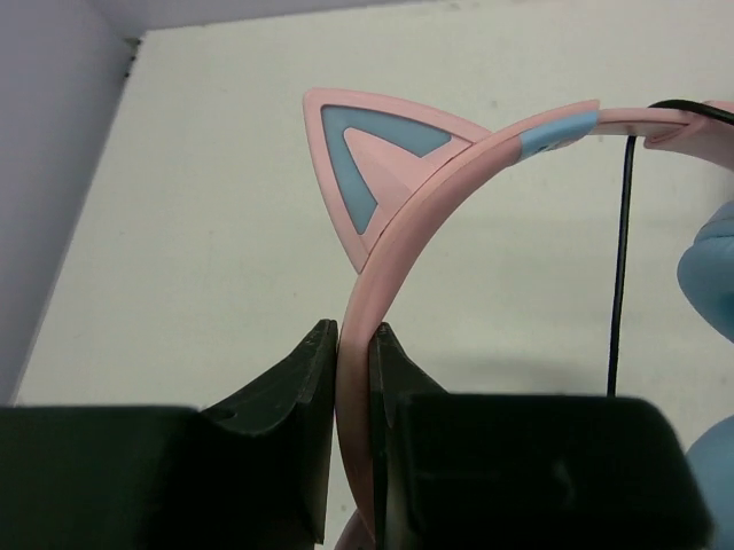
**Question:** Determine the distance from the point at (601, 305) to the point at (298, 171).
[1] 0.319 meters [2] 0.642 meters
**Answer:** 1

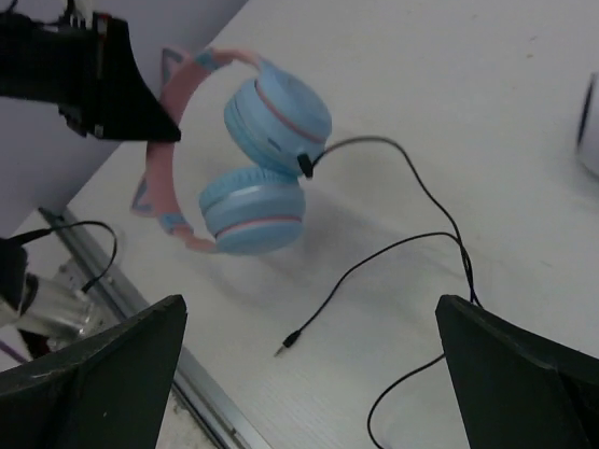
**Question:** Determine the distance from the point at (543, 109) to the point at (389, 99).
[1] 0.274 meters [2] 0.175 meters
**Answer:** 2

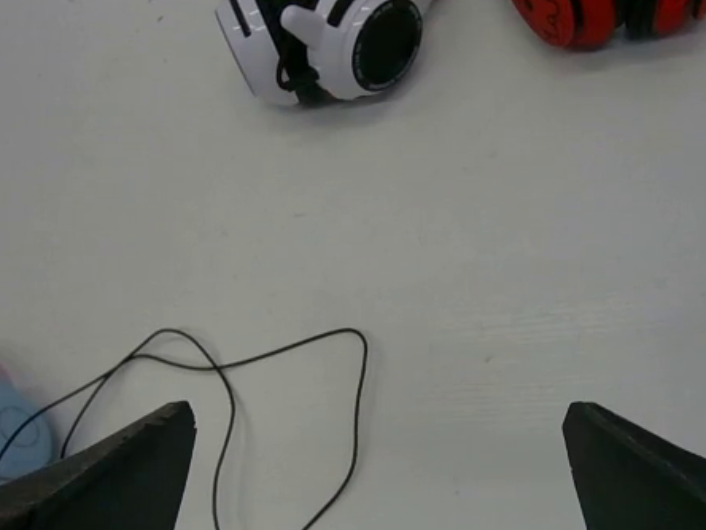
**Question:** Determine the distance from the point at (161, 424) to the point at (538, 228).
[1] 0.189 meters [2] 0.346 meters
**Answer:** 2

